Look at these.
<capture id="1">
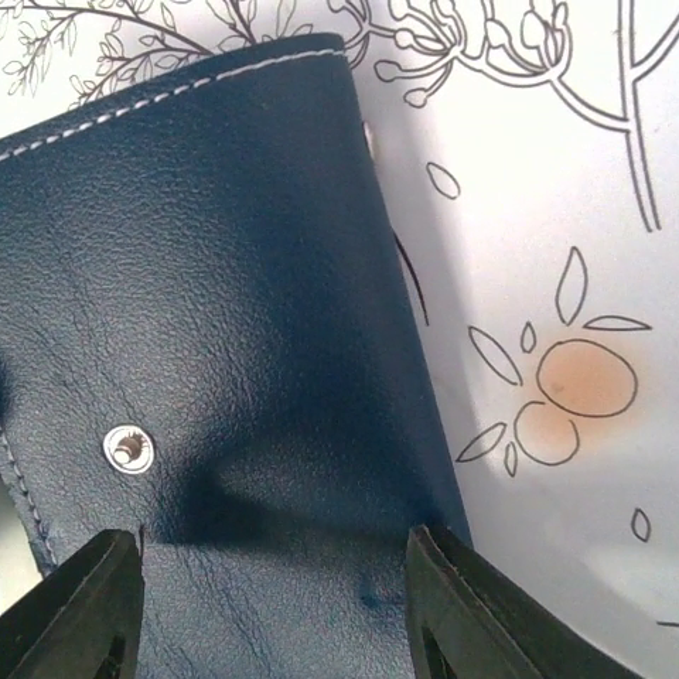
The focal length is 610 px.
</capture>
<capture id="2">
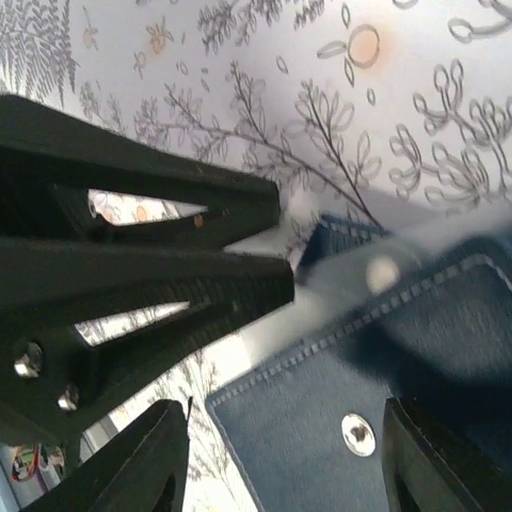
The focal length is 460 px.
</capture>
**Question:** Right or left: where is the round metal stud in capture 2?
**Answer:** Right.

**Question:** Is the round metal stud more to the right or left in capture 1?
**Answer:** Left.

